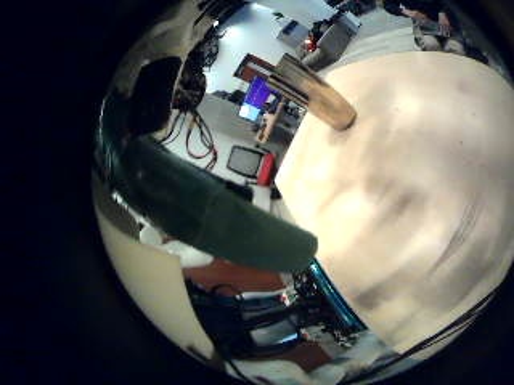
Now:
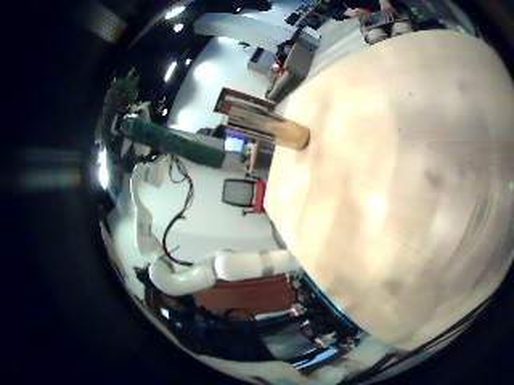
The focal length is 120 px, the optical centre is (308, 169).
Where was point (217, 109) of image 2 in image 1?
[237, 75]
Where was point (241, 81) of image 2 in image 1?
[268, 50]
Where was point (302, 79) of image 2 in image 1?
[332, 61]
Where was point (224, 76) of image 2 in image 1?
[250, 42]
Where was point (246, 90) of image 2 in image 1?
[271, 61]
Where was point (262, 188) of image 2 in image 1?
[271, 162]
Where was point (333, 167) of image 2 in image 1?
[381, 159]
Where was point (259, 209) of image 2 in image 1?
[262, 182]
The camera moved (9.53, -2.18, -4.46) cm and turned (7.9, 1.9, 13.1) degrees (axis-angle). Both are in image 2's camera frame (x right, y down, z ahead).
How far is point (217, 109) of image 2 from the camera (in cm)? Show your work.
Match in image 1: (237, 75)
Lens distortion: too large to triangulate
Depth by eye ≈ 282.2 cm
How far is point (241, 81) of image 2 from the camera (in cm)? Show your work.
Match in image 1: (268, 50)
Lens distortion: too large to triangulate
Depth by eye ≈ 299.3 cm
